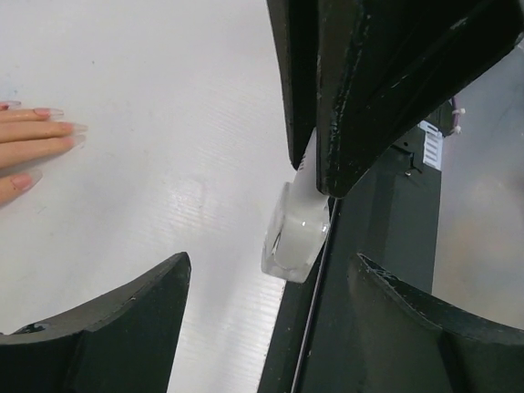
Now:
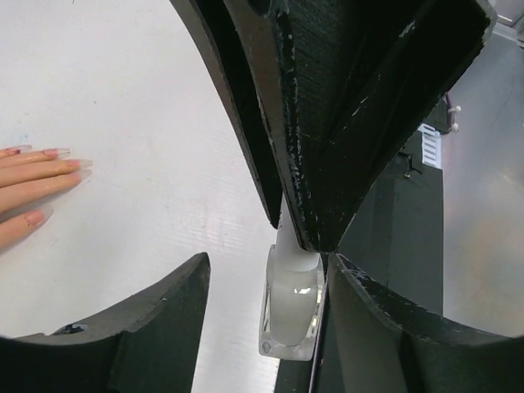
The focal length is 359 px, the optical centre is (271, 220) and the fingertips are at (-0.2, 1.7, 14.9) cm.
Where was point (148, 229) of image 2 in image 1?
[143, 204]
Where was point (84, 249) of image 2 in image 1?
[73, 219]
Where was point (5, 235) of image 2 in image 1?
out of view
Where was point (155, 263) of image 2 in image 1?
[147, 240]
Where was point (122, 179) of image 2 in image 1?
[118, 148]
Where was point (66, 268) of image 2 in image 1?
[52, 238]
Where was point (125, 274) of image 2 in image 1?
[115, 250]
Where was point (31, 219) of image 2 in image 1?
[17, 182]
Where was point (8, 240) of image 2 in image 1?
out of view
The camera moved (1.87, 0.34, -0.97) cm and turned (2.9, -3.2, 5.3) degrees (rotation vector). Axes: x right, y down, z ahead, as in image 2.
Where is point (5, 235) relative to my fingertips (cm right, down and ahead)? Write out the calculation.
In image 1: out of view, so can't triangulate
Estimated depth ~ 29.7 cm
Right of the camera ~ -22.4 cm
Down from the camera ~ 1.3 cm
Offset = (right, down, depth) - fingertips = (-22.4, 1.3, 29.7) - (-0.2, 1.7, 14.9) = (-22.2, -0.4, 14.8) cm
If I closed now, would that point be between the fingertips? no
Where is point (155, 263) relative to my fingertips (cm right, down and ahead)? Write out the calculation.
In image 1: (147, 240)
Lens distortion: small
Without the rotation = (147, 240) rotated by (-2.9, 3.2, -5.3) degrees = (172, 268)
Disparity in x = 172 - 155 = 17 px
Pixels from centre = 172 - 271 = -99 px
Depth = (focal length * move right - pixels from centre * move ahead) / disparity = (359 * 1.87 - (-99) * (-0.97)) / 17 = (671.33 - 96.03) / 17 = 575.3 / 17 = 33.8 cm
Right of the camera = (x - centre x) * depth / focal length = (155 - 271) * 33.8 / 359 = -10.9 cm
Down from the camera = (y - centre y) * depth / focal length = (263 - 220) * 33.8 / 359 = 4.0 cm
Offset = (right, down, depth) - fingertips = (-10.9, 4.0, 33.8) - (-0.2, 1.7, 14.9) = (-10.7, 2.3, 18.9) cm
If I closed now, would that point be between the fingertips? no
